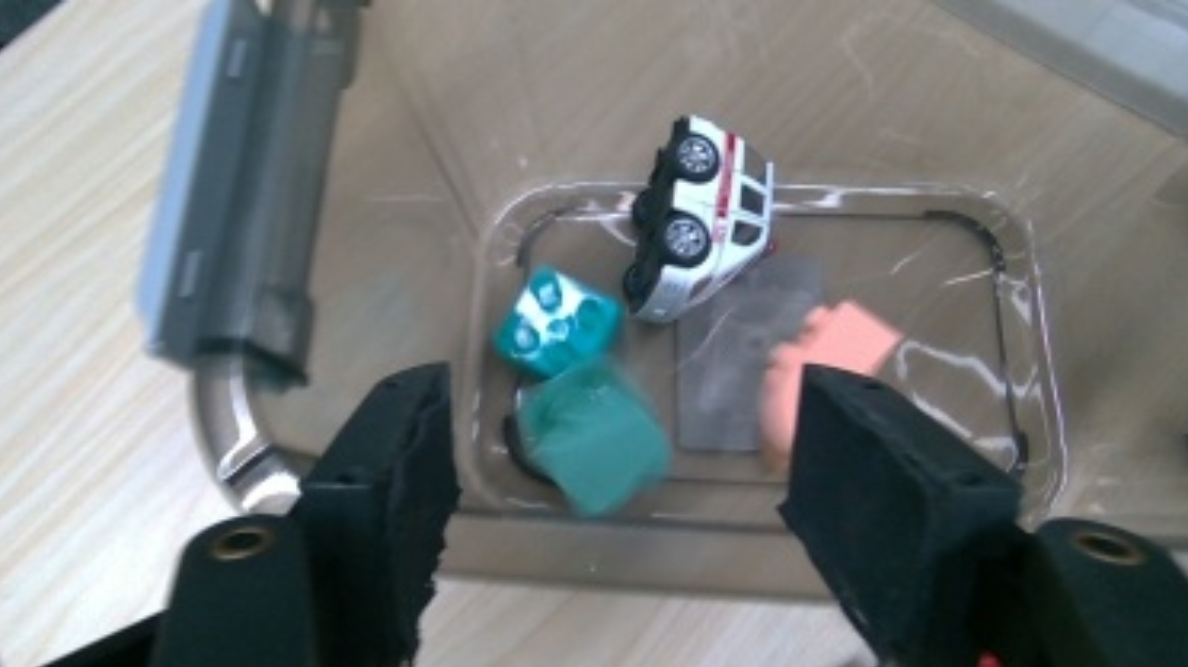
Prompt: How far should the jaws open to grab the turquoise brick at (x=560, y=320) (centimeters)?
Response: 3.4 cm

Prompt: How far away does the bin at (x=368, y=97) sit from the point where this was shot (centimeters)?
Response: 16.4 cm

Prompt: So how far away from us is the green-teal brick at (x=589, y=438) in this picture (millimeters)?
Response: 214 mm

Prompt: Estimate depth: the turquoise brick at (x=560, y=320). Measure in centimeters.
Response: 23.0 cm

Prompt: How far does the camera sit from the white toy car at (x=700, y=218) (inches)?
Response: 8.2 in

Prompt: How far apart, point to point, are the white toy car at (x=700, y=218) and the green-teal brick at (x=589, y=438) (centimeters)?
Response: 7.5 cm

